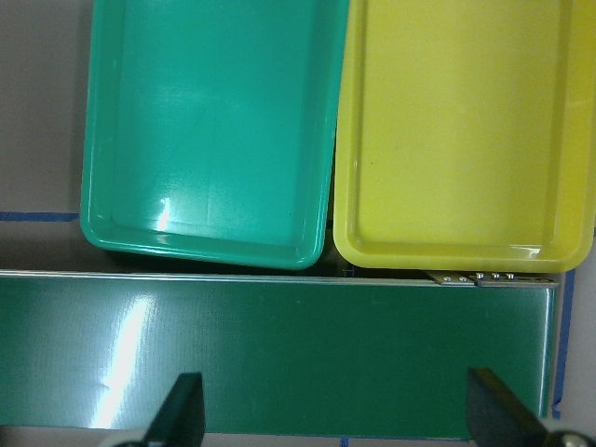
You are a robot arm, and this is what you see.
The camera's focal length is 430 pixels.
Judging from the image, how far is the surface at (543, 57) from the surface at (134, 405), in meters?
0.542 meters
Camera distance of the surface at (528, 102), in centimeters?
45.2 centimeters
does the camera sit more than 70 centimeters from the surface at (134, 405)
no
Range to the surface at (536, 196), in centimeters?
46.1 centimeters
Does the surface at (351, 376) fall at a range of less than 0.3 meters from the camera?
no
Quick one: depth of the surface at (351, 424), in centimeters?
41.6 centimeters
